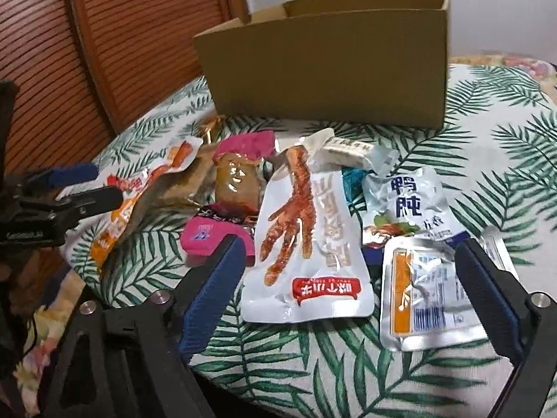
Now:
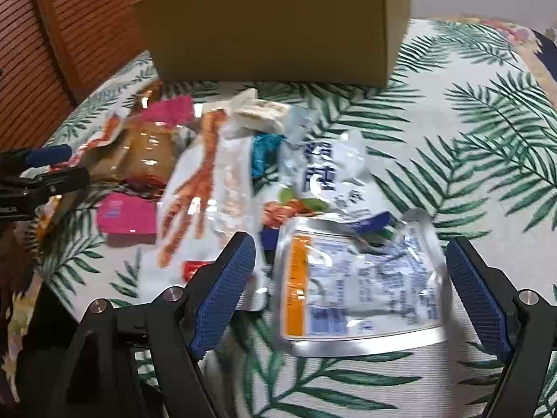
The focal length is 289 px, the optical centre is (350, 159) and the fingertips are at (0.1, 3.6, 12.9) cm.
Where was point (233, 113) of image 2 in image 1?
[318, 150]
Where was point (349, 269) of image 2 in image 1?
[447, 274]
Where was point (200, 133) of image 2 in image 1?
[284, 166]
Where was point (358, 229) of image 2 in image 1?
[446, 244]
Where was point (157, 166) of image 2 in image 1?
[247, 194]
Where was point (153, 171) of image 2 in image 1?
[243, 198]
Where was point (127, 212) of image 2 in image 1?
[218, 235]
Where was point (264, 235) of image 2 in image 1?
[365, 253]
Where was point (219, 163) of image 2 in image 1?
[314, 193]
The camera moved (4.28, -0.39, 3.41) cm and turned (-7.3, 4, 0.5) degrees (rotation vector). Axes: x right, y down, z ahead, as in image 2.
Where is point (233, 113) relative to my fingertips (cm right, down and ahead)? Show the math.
In image 1: (318, 150)
Lens distortion: too large to triangulate
Estimated depth ≈ 19.6 cm
Right of the camera ≈ -8.5 cm
Down from the camera ≈ -3.3 cm
From the fingertips = (right, down, depth) − fingertips = (-8.5, -3.3, 19.6) − (0.1, 3.6, 12.9) = (-8.6, -6.9, 6.7) cm
Would closing now pinch that exact spot? no
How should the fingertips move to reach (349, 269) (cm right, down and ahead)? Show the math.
In image 1: (447, 274)
Lens distortion: too large to triangulate
Estimated depth ≈ 11.9 cm
Right of the camera ≈ 0.0 cm
Down from the camera ≈ 4.8 cm
From the fingertips = (right, down, depth) − fingertips = (0.0, 4.8, 11.9) − (0.1, 3.6, 12.9) = (-0.1, 1.2, -1.0) cm
Would closing now pinch that exact spot? yes
